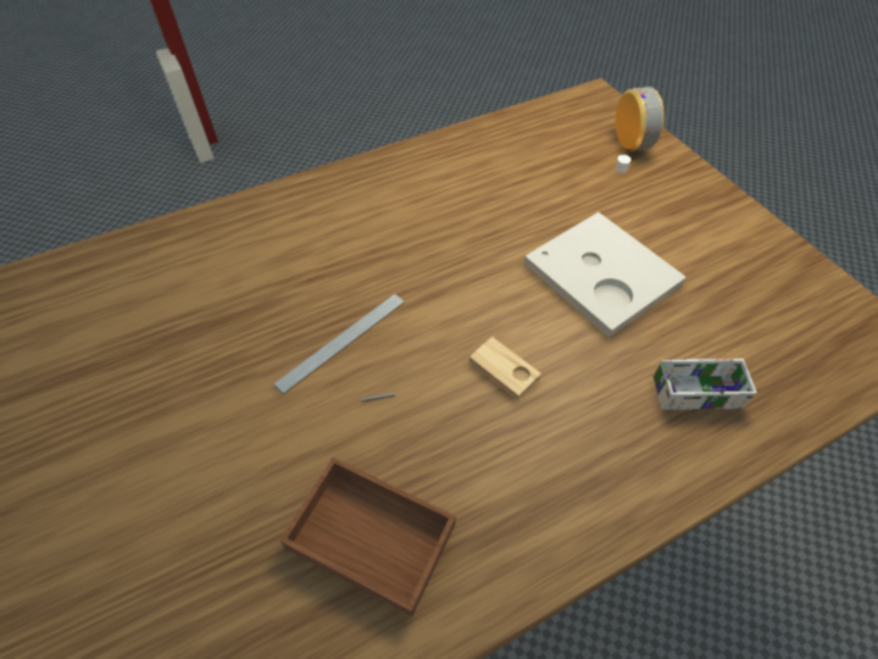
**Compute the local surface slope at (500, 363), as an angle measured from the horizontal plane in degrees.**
0

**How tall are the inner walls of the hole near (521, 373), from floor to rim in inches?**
0.3

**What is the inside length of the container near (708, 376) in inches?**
3.2

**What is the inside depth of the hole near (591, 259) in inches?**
0.3

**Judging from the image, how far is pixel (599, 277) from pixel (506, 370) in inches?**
6.9

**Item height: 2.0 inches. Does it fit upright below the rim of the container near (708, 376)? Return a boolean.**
false

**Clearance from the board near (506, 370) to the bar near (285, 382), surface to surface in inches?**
4.3

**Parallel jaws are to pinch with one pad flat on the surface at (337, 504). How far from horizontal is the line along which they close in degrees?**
90

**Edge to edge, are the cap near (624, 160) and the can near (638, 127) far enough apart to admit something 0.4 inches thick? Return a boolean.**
true

